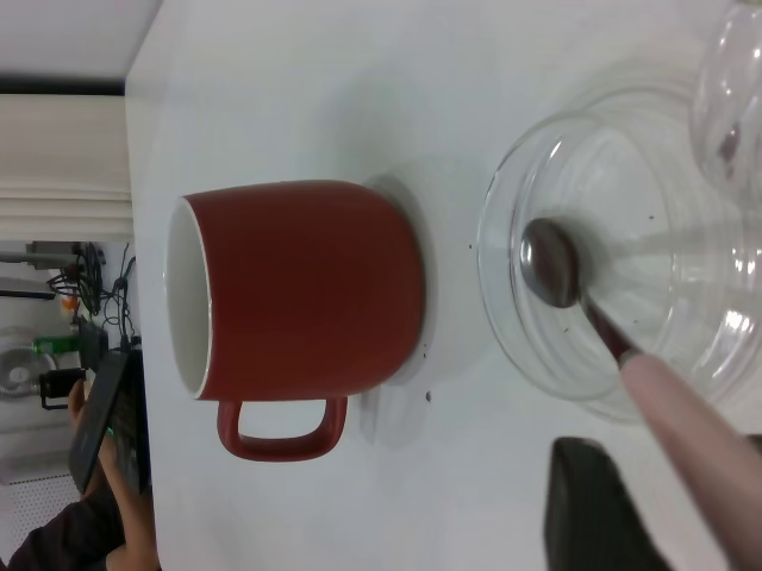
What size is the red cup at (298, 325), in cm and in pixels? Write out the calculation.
Real size ≈ 12.6 cm
Endpoints: (284, 182), (312, 457)
Apparent size = √((312 - 284)² + (457 - 182)²) = 276 px
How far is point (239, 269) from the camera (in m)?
0.255
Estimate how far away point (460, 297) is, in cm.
27.4
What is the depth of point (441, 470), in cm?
29.4
